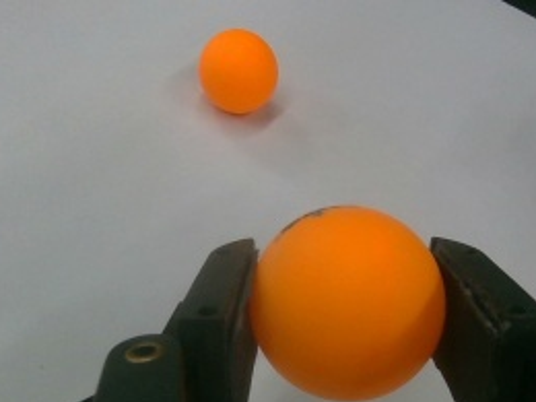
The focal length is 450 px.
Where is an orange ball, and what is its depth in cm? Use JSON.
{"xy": [349, 287], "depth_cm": 6.6}
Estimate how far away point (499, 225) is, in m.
0.23
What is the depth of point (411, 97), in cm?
27.9
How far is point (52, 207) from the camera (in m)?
0.18
